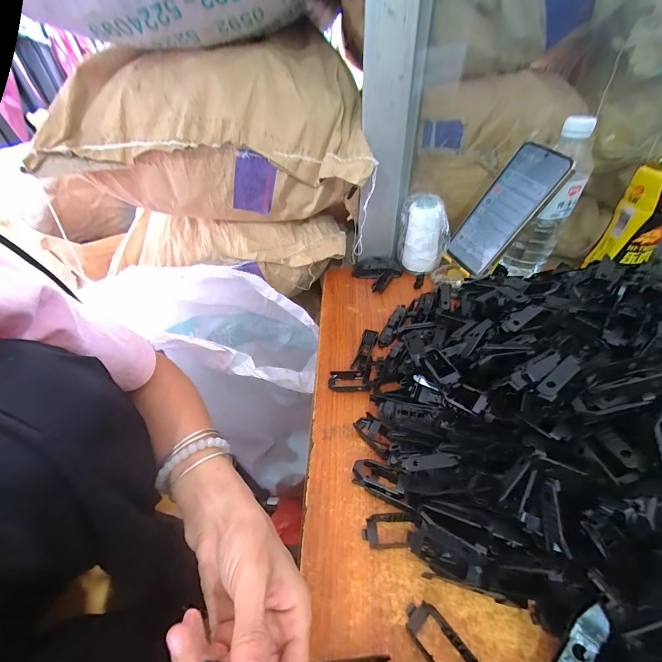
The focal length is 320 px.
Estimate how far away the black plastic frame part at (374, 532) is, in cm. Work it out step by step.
Edges: (361, 531), (410, 531)
True span across the view: about 3.9 cm
Span in pixels = 410 - 361 = 49 px
Distance from the camera = focal length * true span / span in pixels = 320 * 3.9 / 49 = 25.5 cm
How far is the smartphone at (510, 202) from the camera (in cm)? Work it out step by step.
Edges: (555, 150), (459, 266)
True span across the view: about 20.3 cm
Span in pixels = sqrt((555 - 459)^2 + (266 - 150)^2) = 151 px
Distance from the camera = focal length * true span / span in pixels = 320 * 20.3 / 151 = 43.0 cm
